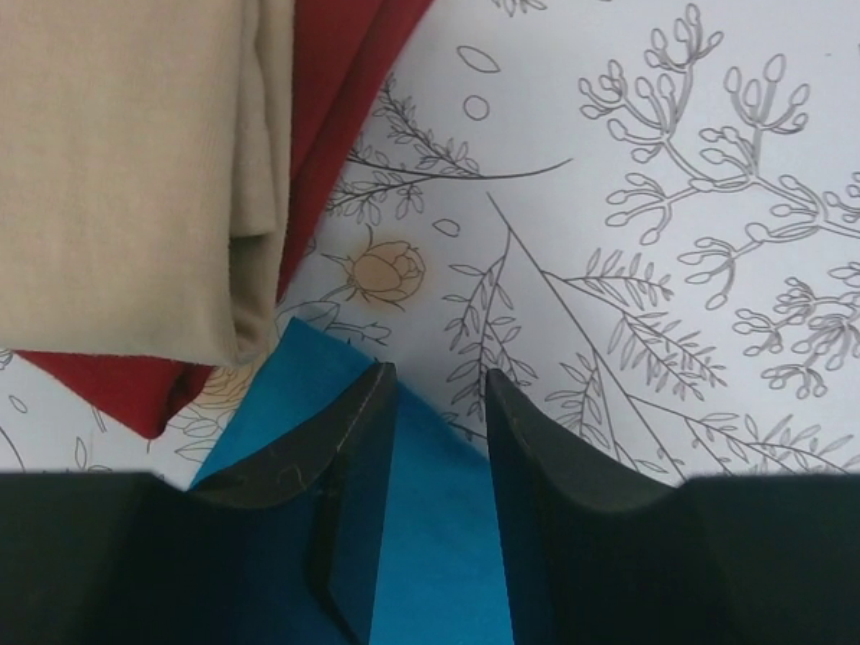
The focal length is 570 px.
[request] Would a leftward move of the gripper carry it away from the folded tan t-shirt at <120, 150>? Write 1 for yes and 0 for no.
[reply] 0
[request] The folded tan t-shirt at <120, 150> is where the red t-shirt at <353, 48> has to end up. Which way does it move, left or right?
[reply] Left
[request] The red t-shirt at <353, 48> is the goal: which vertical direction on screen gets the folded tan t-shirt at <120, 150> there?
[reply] Up
